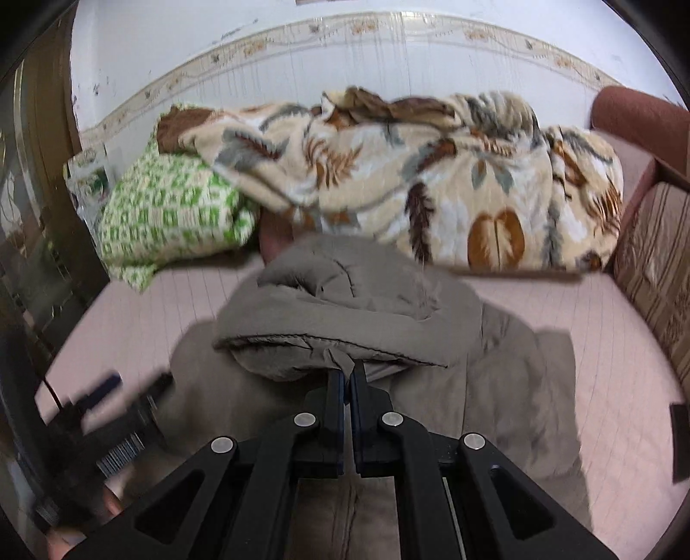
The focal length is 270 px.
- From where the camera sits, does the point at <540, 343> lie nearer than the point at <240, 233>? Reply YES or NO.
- YES
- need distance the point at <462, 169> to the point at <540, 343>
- 0.323 metres
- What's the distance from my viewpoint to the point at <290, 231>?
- 0.493 metres
